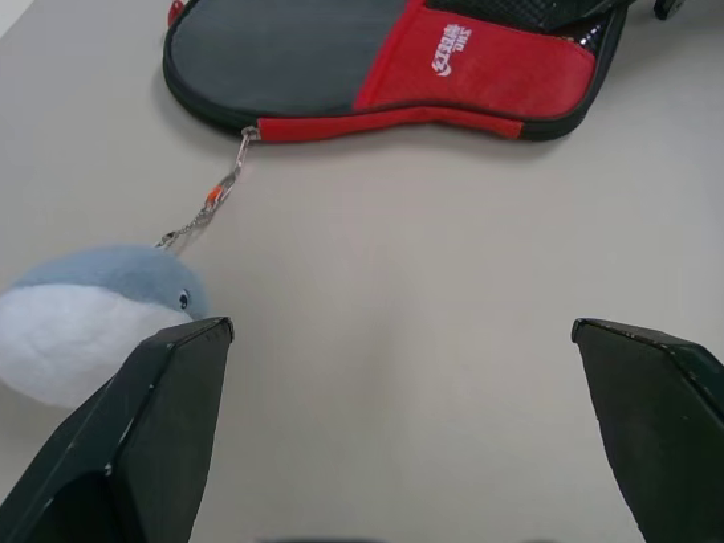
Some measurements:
Range to point (x=224, y=329)?
About 101 millimeters.
Range to point (x=275, y=68)?
About 310 millimeters.
Range to point (x=712, y=419)?
About 64 millimeters.
